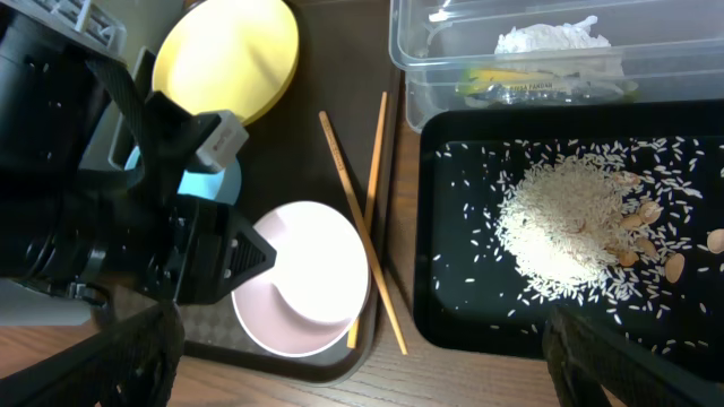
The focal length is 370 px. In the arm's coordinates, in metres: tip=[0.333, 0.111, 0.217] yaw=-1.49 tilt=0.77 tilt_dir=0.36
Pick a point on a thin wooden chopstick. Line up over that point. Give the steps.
Thin wooden chopstick: at (393, 317)
Going straight down, the gripper lands at: (430, 323)
Offset right in the picture ≈ -0.030 m
Offset up in the picture ≈ 0.005 m
Picture right, in the arm's axes = (cos(yaw), sin(yaw)) = (cos(-1.49), sin(-1.49)) = (0.081, -0.997)
Picture up, in the arm's axes = (-sin(yaw), cos(yaw)) = (0.997, 0.081)
Move = offset right × picture right + offset up × picture up = -0.030 × (0.081, -0.997) + 0.005 × (0.997, 0.081) = (0.003, 0.030) m
Goal = tip + move = (0.333, 0.111) + (0.003, 0.030) = (0.336, 0.141) m
Length of the move = √(0.003² + 0.030²) = 0.030 m
Lined up to begin with (within 0.02 m)? 0.030 ≥ 0.02, so no
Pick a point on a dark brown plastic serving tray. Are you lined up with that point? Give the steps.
Dark brown plastic serving tray: at (464, 321)
Going straight down, the gripper lands at: (430, 323)
Offset right in the picture ≈ 0.027 m
Offset up in the picture ≈ 0.002 m
Picture right, in the arm's axes = (cos(yaw), sin(yaw)) = (cos(-1.49), sin(-1.49)) = (0.081, -0.997)
Picture up, in the arm's axes = (-sin(yaw), cos(yaw)) = (0.997, 0.081)
Move = offset right × picture right + offset up × picture up = 0.027 × (0.081, -0.997) + 0.002 × (0.997, 0.081) = (0.004, -0.027) m
Goal = tip + move = (0.333, 0.111) + (0.004, -0.027) = (0.337, 0.084) m
Length of the move = √(0.004² + (-0.027)²) = 0.027 m
Lined up (within 0.02 m)? 0.027 ≥ 0.02, so no
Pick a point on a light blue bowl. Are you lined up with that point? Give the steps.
Light blue bowl: at (215, 187)
Going straight down, the gripper lands at: (430, 323)
Offset right in the picture ≈ -0.192 m
Offset up in the picture ≈ 0.122 m
Picture right, in the arm's axes = (cos(yaw), sin(yaw)) = (cos(-1.49), sin(-1.49)) = (0.081, -0.997)
Picture up, in the arm's axes = (-sin(yaw), cos(yaw)) = (0.997, 0.081)
Move = offset right × picture right + offset up × picture up = -0.192 × (0.081, -0.997) + 0.122 × (0.997, 0.081) = (0.106, 0.201) m
Goal = tip + move = (0.333, 0.111) + (0.106, 0.201) = (0.439, 0.312) m
Length of the move = √(0.106² + 0.201²) = 0.227 m
Lined up (within 0.02 m)? 0.227 ≥ 0.02, so no
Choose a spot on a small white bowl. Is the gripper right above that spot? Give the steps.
Small white bowl: at (300, 303)
Going straight down, the gripper lands at: (430, 323)
Offset right in the picture ≈ -0.114 m
Offset up in the picture ≈ 0.016 m
Picture right, in the arm's axes = (cos(yaw), sin(yaw)) = (cos(-1.49), sin(-1.49)) = (0.081, -0.997)
Picture up, in the arm's axes = (-sin(yaw), cos(yaw)) = (0.997, 0.081)
Move = offset right × picture right + offset up × picture up = -0.114 × (0.081, -0.997) + 0.016 × (0.997, 0.081) = (0.007, 0.115) m
Goal = tip + move = (0.333, 0.111) + (0.007, 0.115) = (0.340, 0.226) m
Length of the move = √(0.007² + 0.115²) = 0.115 m
Lined up (within 0.02 m)? 0.115 ≥ 0.02, so no
